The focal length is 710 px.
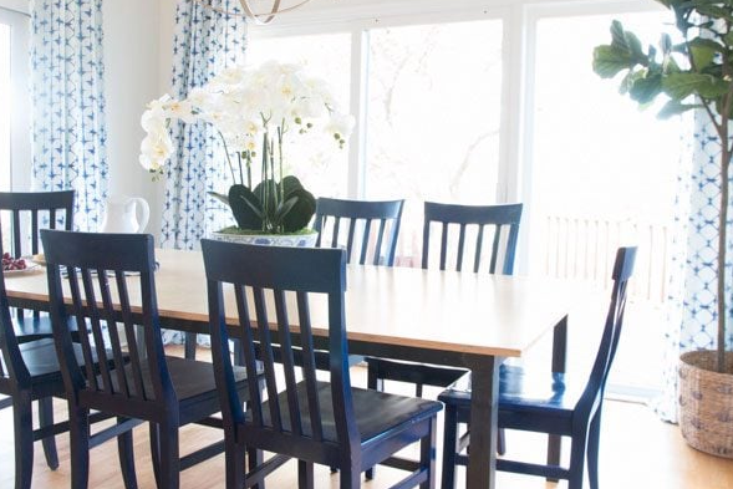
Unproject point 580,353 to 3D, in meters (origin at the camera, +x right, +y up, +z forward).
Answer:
(1.20, -0.62, 4.00)

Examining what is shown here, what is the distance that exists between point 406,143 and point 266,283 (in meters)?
2.82

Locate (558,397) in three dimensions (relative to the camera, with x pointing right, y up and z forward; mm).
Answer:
(565, -451, 2094)

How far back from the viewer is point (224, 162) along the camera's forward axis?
184 inches

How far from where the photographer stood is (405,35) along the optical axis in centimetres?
426

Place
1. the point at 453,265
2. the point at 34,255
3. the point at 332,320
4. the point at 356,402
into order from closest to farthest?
the point at 332,320
the point at 356,402
the point at 34,255
the point at 453,265

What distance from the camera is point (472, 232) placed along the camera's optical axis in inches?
169

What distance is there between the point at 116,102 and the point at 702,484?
394cm

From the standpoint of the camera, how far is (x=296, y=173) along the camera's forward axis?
258cm

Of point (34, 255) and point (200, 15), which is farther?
point (200, 15)

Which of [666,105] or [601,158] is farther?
[601,158]

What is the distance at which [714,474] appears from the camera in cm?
280

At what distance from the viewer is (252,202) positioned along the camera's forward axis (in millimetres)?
2370

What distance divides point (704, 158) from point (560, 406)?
5.93ft

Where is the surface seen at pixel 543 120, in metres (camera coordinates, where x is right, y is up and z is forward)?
(0.97, 0.68, 3.90)

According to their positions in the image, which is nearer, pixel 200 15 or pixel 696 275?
pixel 696 275

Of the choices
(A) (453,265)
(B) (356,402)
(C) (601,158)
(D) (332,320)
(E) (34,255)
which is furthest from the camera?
(A) (453,265)

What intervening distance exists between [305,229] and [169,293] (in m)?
0.50

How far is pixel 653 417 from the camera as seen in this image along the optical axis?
11.3 feet

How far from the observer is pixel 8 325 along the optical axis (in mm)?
2135

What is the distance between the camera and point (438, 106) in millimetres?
4189

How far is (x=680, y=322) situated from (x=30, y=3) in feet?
12.4

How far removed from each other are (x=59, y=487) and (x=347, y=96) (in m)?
2.76
